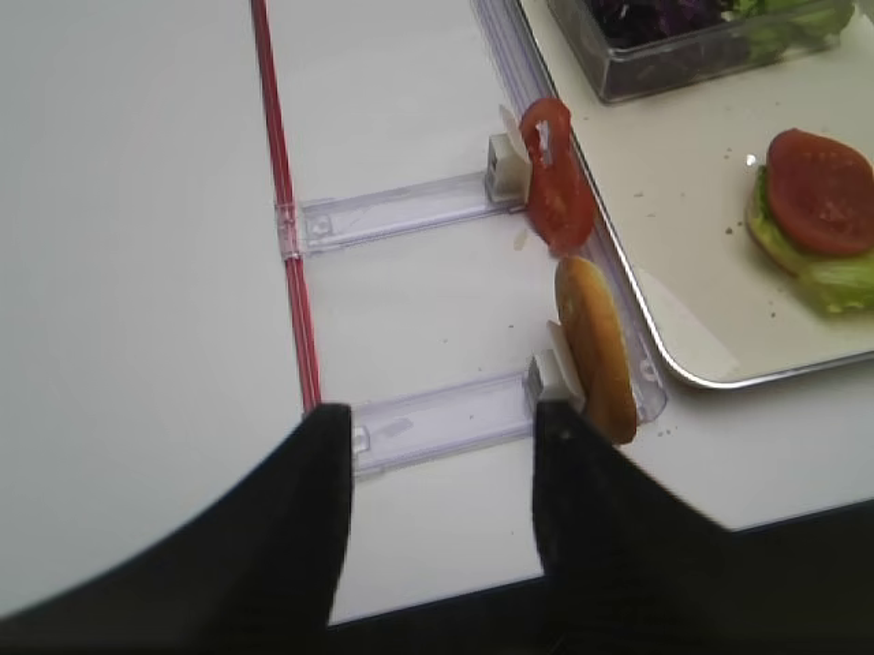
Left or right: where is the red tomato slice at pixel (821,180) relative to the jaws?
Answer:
right
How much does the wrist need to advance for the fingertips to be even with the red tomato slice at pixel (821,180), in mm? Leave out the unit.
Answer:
266
